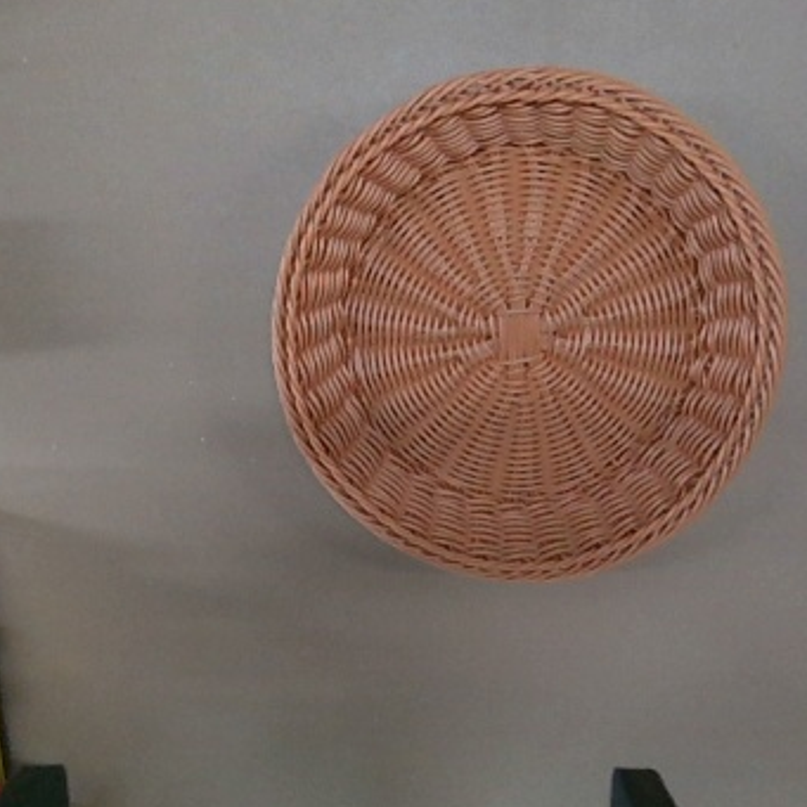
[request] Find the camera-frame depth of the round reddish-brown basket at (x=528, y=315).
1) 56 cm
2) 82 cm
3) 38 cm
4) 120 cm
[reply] 1
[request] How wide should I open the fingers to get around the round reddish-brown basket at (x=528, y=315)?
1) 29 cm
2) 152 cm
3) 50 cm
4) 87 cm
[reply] 1
